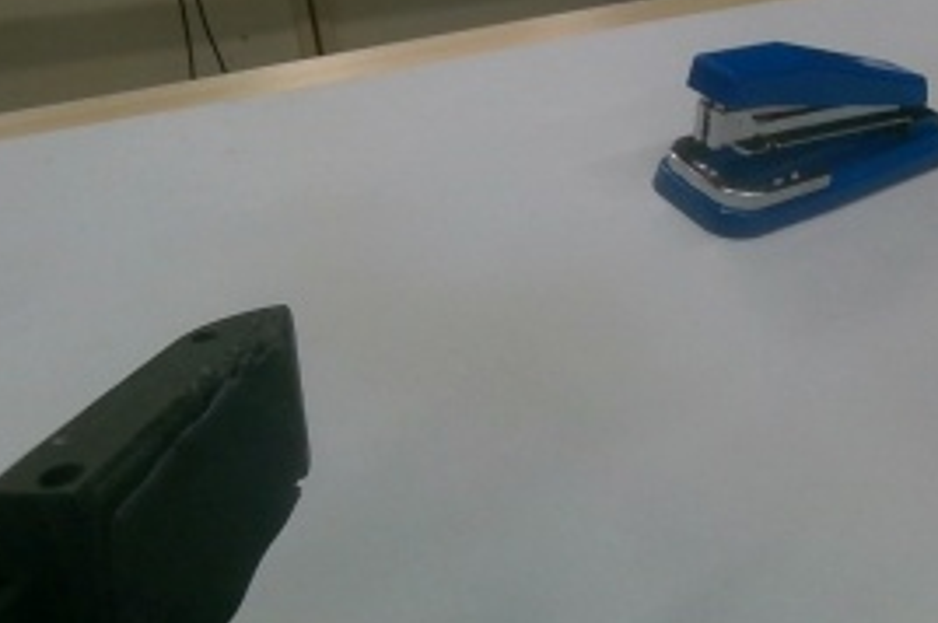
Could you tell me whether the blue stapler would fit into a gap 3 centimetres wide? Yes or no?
No

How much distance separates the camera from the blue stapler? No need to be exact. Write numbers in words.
Thirty centimetres

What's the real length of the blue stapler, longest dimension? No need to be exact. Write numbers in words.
Twelve centimetres

